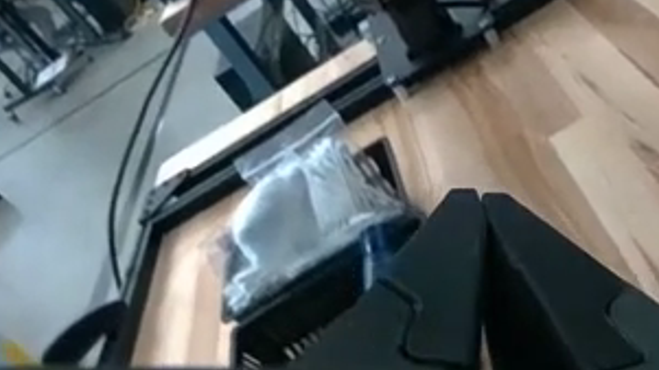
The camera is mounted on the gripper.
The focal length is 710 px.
Question: From the camera's point of view, how much farther is the point at (375, 47) than the point at (557, 90)? Tell me briefly.
Answer: Measured from the camera, the point at (375, 47) sits behind the point at (557, 90) by 0.7 ft.

Question: From where this photo was taken, how far away is the point at (633, 226)? Tell me briefly.
Answer: The point at (633, 226) is at a depth of 1.4 ft.

Question: does the point at (20, 29) sit closer to the lens than the point at (44, 241) does
True or false?
Answer: false

Question: For this image, determine the depth of the point at (29, 239). Tell me briefly.
Answer: The distance between the lens and the point at (29, 239) is 12.3 ft.

Question: Report the depth value at the point at (58, 241). Tell me briefly.
Answer: Along the camera's viewing axis, the point at (58, 241) is 11.5 ft out.

